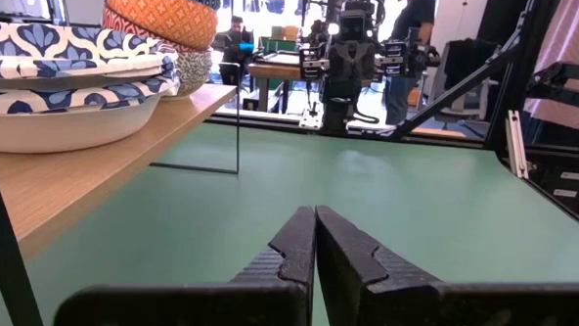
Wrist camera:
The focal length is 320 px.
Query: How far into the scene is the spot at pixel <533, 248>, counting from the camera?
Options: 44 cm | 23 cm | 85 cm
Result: 44 cm
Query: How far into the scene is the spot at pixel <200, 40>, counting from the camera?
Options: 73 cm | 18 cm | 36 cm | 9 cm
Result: 36 cm
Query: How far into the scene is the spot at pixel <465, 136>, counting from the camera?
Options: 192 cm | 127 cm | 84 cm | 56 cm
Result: 84 cm
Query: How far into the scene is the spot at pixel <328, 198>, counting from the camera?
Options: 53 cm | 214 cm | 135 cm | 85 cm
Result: 53 cm
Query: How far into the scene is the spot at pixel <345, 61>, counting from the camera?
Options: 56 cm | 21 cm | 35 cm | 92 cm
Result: 56 cm
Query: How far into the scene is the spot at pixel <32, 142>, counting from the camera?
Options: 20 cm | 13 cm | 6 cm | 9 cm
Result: 20 cm
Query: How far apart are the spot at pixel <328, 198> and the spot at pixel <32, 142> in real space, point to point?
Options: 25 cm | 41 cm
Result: 41 cm
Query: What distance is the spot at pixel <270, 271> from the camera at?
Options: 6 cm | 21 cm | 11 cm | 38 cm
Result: 6 cm
